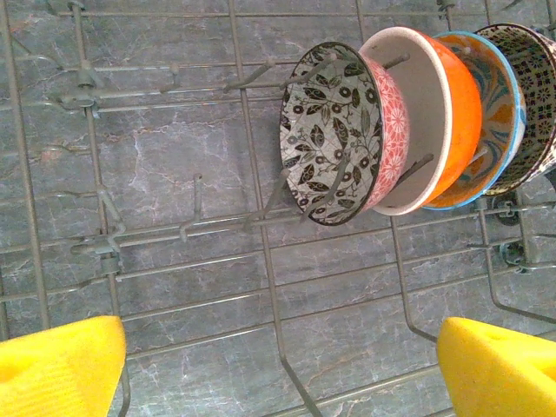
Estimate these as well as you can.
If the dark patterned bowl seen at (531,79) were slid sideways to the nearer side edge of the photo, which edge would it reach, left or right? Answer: Right.
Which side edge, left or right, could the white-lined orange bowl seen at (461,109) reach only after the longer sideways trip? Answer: Left.
